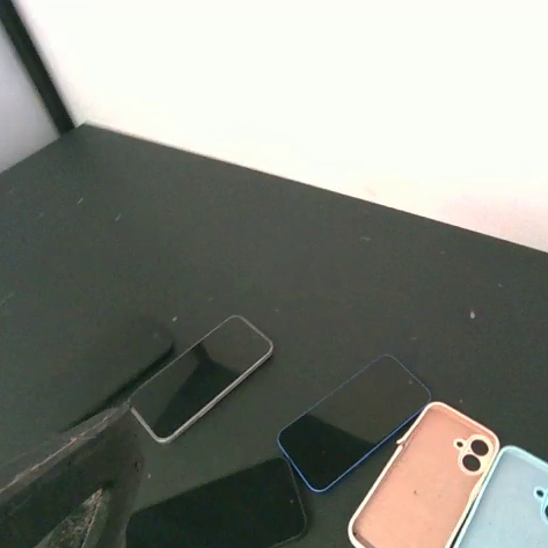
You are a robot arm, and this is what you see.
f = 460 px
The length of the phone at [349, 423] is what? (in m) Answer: about 0.148 m
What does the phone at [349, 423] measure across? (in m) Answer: about 0.069 m
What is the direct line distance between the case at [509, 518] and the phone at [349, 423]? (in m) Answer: about 0.158 m
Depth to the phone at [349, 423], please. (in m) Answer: about 0.436 m
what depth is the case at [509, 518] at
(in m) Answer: about 0.376 m
